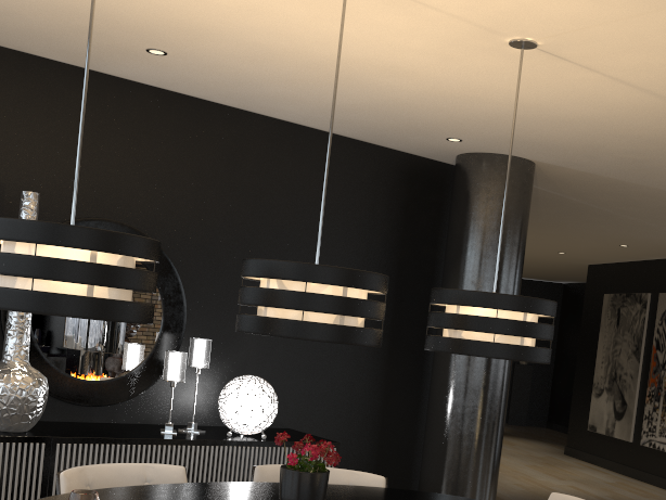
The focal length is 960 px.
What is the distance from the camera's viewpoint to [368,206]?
6649mm

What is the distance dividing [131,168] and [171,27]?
52.1 inches

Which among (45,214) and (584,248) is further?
(584,248)

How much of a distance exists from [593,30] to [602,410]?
9.38 meters

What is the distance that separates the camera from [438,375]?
256 inches

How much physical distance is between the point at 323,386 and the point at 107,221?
5.96 ft

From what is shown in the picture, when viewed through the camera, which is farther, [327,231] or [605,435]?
[605,435]

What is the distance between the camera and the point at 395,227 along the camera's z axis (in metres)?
6.78

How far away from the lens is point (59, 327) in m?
5.44

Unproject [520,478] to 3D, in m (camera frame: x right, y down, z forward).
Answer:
(2.08, 2.54, 10.37)

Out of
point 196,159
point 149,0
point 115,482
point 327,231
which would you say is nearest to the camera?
point 115,482

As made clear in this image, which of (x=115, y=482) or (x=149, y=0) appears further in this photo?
(x=149, y=0)

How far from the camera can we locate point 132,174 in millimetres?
5715

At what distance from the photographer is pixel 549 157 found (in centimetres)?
640

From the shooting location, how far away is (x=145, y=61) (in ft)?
17.3

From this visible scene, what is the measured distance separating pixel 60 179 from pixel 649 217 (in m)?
5.22

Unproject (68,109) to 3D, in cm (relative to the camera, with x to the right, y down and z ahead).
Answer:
(-144, -76, 552)

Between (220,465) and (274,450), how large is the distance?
35 centimetres

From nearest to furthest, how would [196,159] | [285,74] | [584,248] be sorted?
1. [285,74]
2. [196,159]
3. [584,248]

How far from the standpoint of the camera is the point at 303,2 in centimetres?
399

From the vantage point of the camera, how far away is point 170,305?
5802 millimetres

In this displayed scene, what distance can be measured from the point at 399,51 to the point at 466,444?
2.93m

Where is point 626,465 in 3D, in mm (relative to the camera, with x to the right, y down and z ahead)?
(3688, 2690, 11612)
